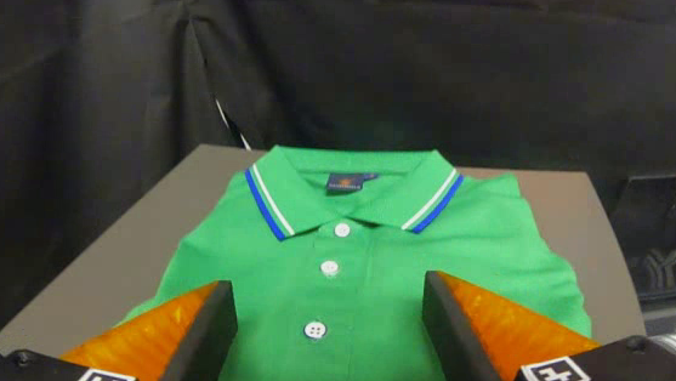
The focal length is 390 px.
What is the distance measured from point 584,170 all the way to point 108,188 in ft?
3.54

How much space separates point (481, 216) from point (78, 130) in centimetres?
70.3

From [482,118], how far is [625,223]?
58.7 centimetres

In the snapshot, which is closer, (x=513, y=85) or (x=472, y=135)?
(x=513, y=85)

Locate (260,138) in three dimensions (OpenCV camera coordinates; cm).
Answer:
(-20.1, -15.0, 99.4)

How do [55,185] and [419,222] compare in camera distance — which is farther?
[55,185]

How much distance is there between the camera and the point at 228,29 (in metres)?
0.81

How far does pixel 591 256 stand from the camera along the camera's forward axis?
0.24 metres

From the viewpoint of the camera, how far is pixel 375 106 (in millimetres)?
867

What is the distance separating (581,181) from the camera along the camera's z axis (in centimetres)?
30.6

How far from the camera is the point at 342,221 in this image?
275mm

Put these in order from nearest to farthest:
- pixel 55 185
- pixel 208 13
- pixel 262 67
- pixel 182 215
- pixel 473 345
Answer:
pixel 473 345 → pixel 182 215 → pixel 55 185 → pixel 208 13 → pixel 262 67

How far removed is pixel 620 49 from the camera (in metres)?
0.61

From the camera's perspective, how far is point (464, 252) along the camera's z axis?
0.24 meters

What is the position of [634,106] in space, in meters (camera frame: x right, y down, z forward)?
(0.674, -0.175, 0.677)

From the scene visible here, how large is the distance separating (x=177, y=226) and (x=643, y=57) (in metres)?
0.91

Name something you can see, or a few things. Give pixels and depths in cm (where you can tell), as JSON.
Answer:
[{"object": "grey table", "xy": [109, 269], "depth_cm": 26.4}, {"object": "folded green polo shirt", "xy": [339, 318]}]

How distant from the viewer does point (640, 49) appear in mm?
590
